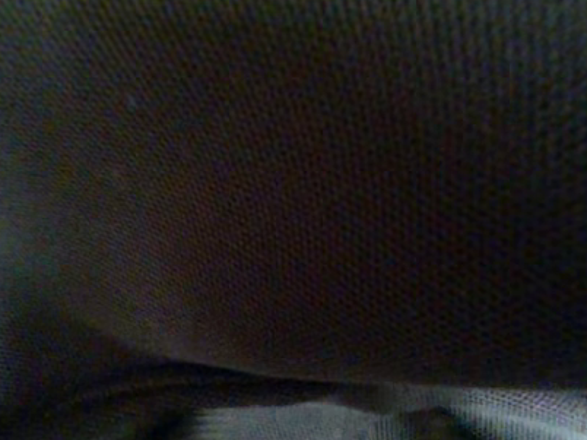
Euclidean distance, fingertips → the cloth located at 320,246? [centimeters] 3.9
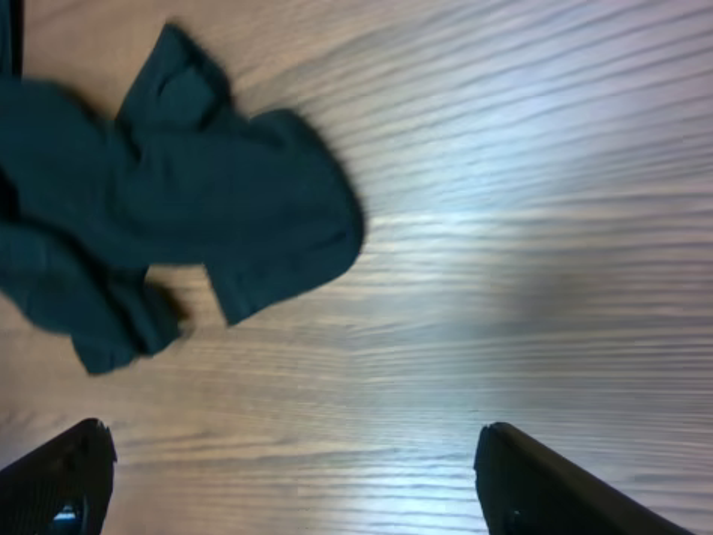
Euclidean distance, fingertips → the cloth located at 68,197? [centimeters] 38.2
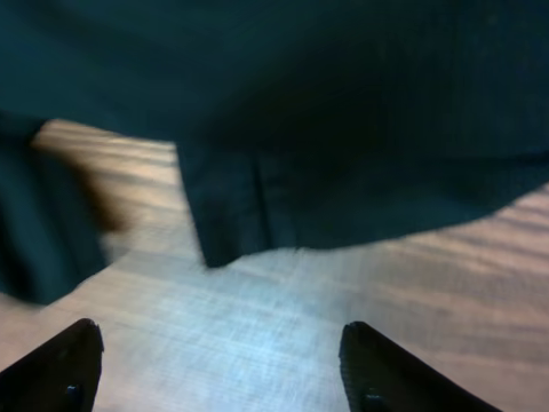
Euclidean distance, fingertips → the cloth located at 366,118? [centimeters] 8.9
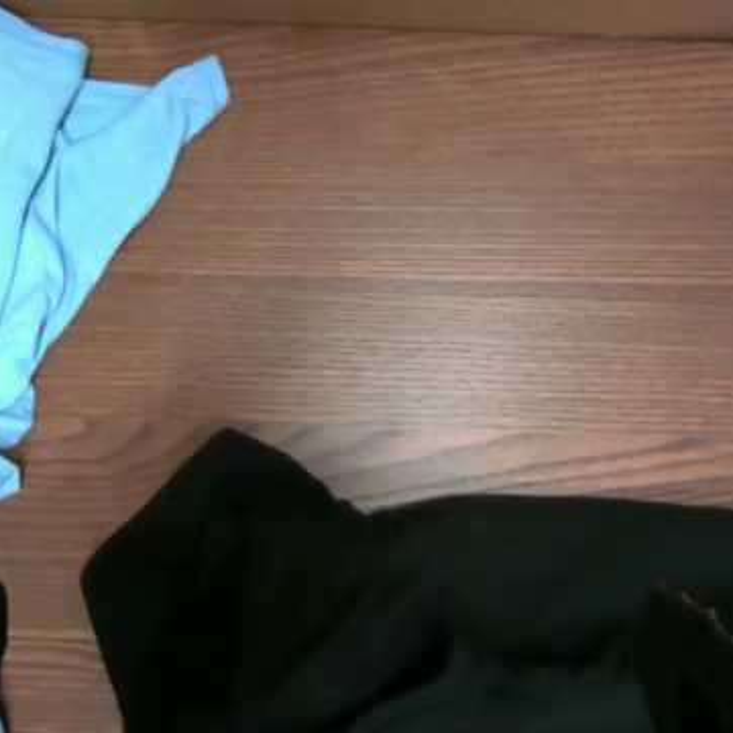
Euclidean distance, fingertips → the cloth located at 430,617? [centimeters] 31.0
